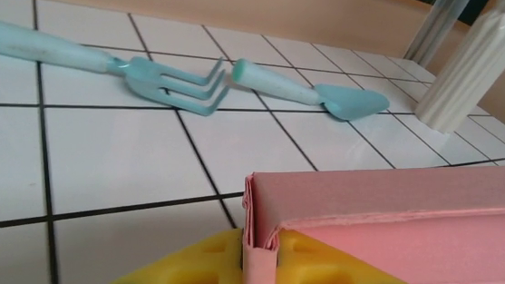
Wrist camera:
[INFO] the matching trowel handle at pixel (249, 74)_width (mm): 22
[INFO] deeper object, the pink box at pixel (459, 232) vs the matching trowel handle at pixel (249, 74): matching trowel handle
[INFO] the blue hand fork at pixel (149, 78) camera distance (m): 0.318
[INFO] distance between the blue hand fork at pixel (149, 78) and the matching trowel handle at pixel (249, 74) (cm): 9.5
